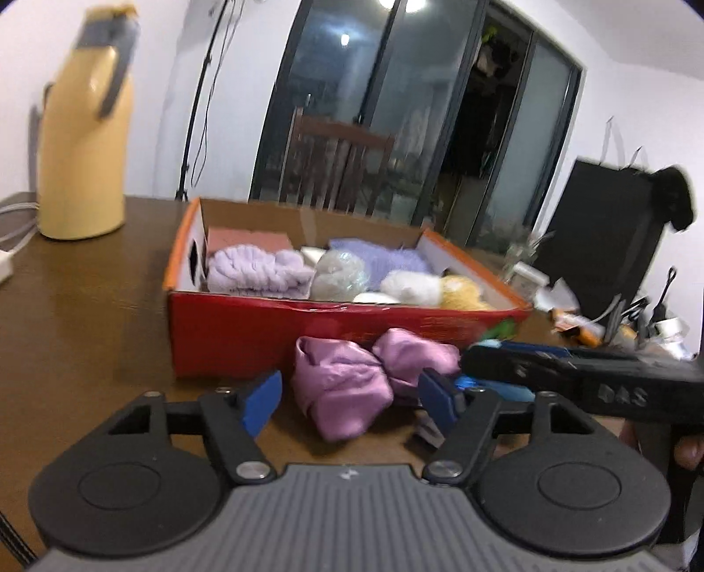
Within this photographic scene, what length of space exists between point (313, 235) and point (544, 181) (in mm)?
2710

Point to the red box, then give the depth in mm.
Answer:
(281, 334), 212 mm

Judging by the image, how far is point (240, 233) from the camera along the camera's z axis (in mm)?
375

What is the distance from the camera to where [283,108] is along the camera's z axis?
5.545 ft

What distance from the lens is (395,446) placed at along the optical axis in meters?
0.206

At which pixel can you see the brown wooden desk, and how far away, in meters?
(88,308), 0.225 meters

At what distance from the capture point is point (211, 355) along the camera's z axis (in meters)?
0.205

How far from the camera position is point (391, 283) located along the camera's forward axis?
0.339 m

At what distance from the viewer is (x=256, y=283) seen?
0.284 metres

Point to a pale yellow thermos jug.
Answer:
(83,149)

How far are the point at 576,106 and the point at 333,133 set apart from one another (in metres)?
2.397

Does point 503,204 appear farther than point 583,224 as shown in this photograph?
Yes

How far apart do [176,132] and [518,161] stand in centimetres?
241.7

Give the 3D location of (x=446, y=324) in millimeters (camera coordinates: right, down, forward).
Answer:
(78, 24, 257)

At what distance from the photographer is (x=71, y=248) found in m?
0.293

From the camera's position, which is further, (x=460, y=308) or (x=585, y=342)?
(x=585, y=342)

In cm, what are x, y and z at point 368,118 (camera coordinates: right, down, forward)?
(11.1, -107.0, 179.9)

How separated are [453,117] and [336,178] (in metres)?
1.232

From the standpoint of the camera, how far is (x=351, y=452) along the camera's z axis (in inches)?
7.60

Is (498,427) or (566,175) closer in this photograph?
(498,427)

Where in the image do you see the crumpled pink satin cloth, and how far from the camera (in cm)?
(347, 383), 19.4 cm
